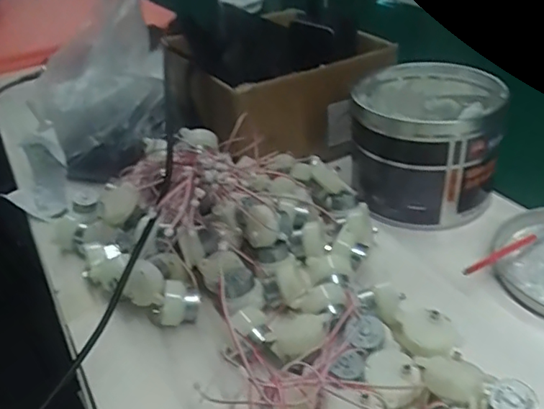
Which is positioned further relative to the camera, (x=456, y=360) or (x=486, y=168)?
(x=486, y=168)

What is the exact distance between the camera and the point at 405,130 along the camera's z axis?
44.4 cm

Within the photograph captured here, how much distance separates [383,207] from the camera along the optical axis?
1.558 feet

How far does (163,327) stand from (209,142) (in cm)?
17.7

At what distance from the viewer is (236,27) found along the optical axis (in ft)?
1.928

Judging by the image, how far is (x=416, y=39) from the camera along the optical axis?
3.936ft

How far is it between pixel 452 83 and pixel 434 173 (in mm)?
95

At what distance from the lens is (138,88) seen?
1.856 ft

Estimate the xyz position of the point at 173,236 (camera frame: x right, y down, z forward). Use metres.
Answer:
(-0.074, 0.024, 0.402)

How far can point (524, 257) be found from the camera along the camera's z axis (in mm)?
418

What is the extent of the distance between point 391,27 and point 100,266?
0.929m

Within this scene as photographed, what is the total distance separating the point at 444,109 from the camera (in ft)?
1.724

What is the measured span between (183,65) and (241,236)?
0.207m

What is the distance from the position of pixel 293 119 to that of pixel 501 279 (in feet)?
0.798

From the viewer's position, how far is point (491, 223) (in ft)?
1.517

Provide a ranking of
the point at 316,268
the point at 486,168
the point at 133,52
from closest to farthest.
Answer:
the point at 316,268 → the point at 486,168 → the point at 133,52

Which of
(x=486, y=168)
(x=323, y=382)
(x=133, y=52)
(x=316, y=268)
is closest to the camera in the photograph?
(x=323, y=382)

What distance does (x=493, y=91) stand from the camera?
1.485 ft

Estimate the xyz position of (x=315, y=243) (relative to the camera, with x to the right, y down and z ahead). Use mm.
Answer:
(35, 31, 430)

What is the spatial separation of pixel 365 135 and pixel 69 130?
306 mm

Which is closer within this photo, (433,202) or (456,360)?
(456,360)

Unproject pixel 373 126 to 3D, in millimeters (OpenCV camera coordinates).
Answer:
(86, -67, 456)

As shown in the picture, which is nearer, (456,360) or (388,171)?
(456,360)
